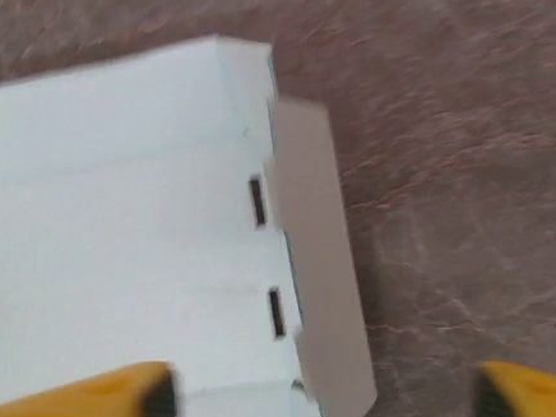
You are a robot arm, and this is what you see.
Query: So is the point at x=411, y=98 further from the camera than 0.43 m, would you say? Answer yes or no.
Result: No.
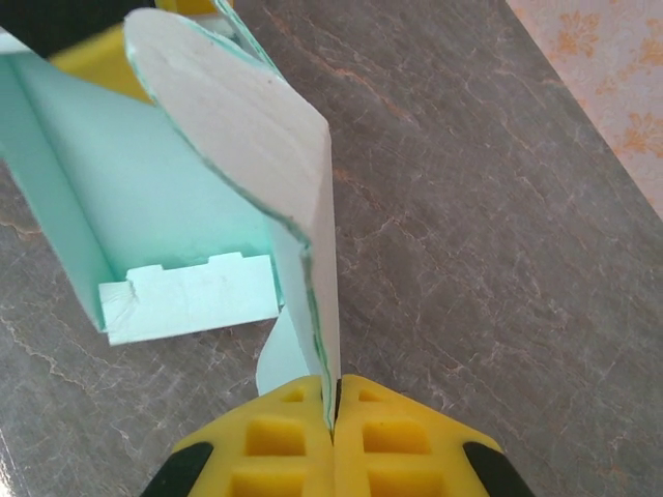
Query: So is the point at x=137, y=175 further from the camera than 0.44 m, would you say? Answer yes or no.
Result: No.
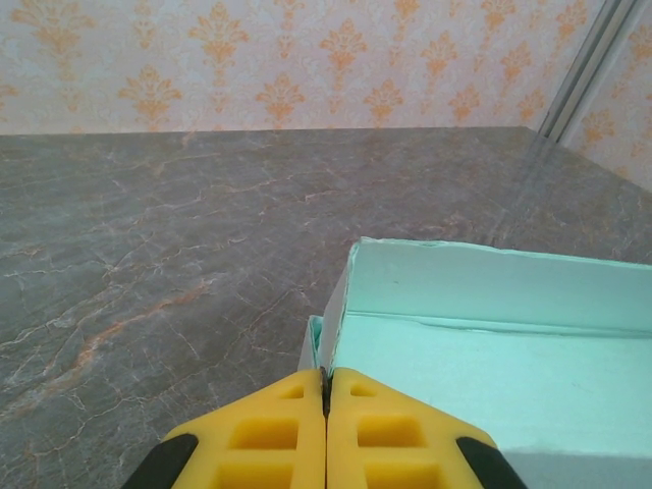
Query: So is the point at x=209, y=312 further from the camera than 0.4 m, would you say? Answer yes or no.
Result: No.
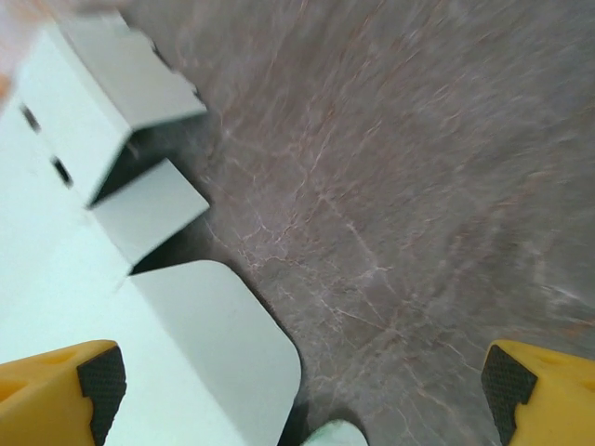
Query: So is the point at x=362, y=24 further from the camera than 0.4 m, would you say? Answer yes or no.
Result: No.
